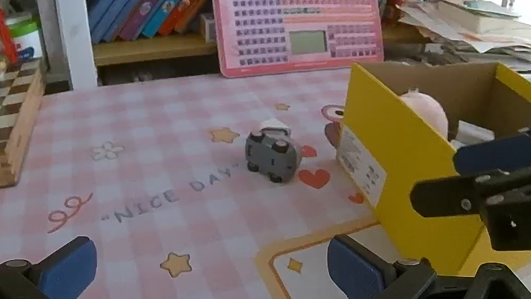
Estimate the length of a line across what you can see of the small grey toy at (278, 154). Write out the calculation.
Actual size ≈ 6.0 cm
Edges: (245, 155), (300, 154)
Size in pixels = √((300 − 245)² + (155 − 154)²) = 55 px
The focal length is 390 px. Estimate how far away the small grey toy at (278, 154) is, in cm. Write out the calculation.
Distance from the camera = focal length × actual size / size in pixels = 390 × 6.0 / 55 = 42.5 cm
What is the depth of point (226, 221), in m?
0.361
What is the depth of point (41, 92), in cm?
58.4
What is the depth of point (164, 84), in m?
0.613
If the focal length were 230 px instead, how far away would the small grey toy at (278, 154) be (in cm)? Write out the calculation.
Distance from the camera = focal length × actual size / size in pixels = 230 × 6.0 / 55 = 25.1 cm
